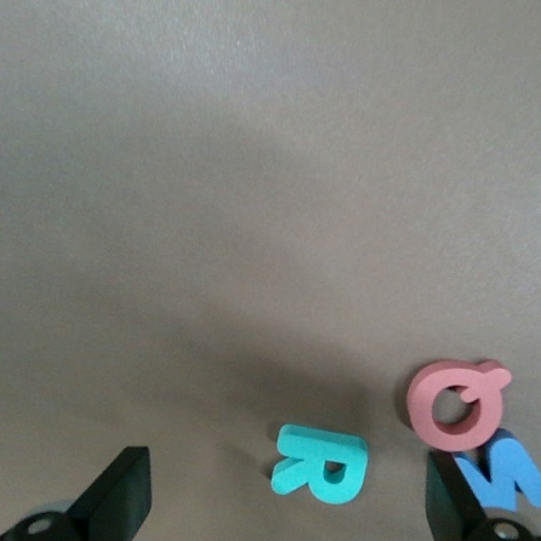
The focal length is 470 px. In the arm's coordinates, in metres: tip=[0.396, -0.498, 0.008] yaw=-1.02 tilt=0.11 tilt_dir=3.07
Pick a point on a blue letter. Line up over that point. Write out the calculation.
Blue letter: at (508, 477)
Spot straight below the gripper: (293, 459)
Offset right in the image ≈ 0.078 m
Offset up in the image ≈ -0.006 m
Image right, in the arm's axes = (cos(yaw), sin(yaw)) = (cos(-1.02), sin(-1.02)) = (0.523, -0.852)
Image up, in the arm's axes = (-sin(yaw), cos(yaw)) = (0.852, 0.523)
Move = offset right · image right + offset up · image up = 0.078 · (0.523, -0.852) + (-0.006) · (0.852, 0.523) = (0.036, -0.070) m
Target = tip + move = (0.396, -0.498) + (0.036, -0.070) = (0.432, -0.568) m
Distance to move = √(0.036² + (-0.070)²) = 0.079 m
Lined up before moving (within 0.02 m)? 0.079 ≥ 0.02, so no
